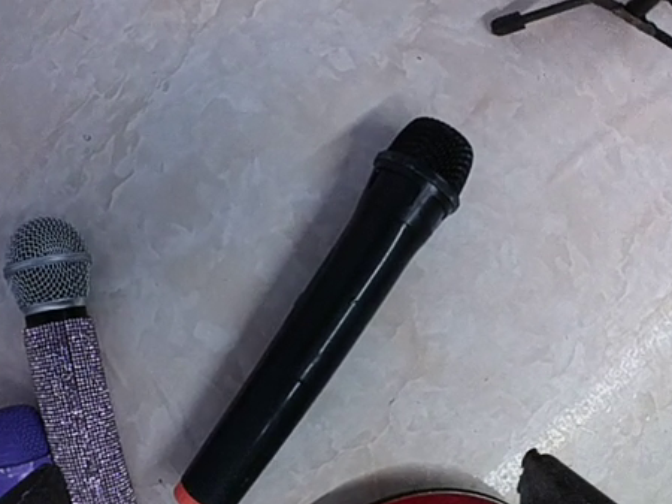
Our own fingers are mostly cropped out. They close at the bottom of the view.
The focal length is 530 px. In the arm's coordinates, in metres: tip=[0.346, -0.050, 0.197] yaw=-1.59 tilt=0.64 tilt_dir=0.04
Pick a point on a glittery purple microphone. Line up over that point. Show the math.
Glittery purple microphone: pixel (47, 256)
Spot straight below the gripper: (310, 396)
Gap right in the image ≈ -0.131 m
Gap up in the image ≈ 0.070 m
Image right, in the arm's axes = (cos(yaw), sin(yaw)) = (cos(-1.59), sin(-1.59)) = (-0.019, -1.000)
Image up, in the arm's axes = (-sin(yaw), cos(yaw)) = (1.000, -0.019)
Move = gap right × image right + gap up × image up = -0.131 × (-0.019, -1.000) + 0.070 × (1.000, -0.019) = (0.072, 0.130) m
New position = tip + move = (0.346, -0.050) + (0.072, 0.130) = (0.418, 0.080) m
Length of the move = √(0.072² + 0.130²) = 0.149 m
Lined up already (within 0.02 m)? 0.149 ≥ 0.02, so no
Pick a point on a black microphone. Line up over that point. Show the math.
Black microphone: pixel (418, 177)
Spot straight below the gripper: (310, 396)
Gap right in the image ≈ 0.055 m
Gap up in the image ≈ 0.104 m
Image right, in the arm's axes = (cos(yaw), sin(yaw)) = (cos(-1.59), sin(-1.59)) = (-0.019, -1.000)
Image up, in the arm's axes = (-sin(yaw), cos(yaw)) = (1.000, -0.019)
Move = gap right × image right + gap up × image up = 0.055 × (-0.019, -1.000) + 0.104 × (1.000, -0.019) = (0.103, -0.057) m
New position = tip + move = (0.346, -0.050) + (0.103, -0.057) = (0.449, -0.107) m
Length of the move = √(0.103² + (-0.057)²) = 0.118 m
Lined up already (within 0.02 m)? 0.118 ≥ 0.02, so no
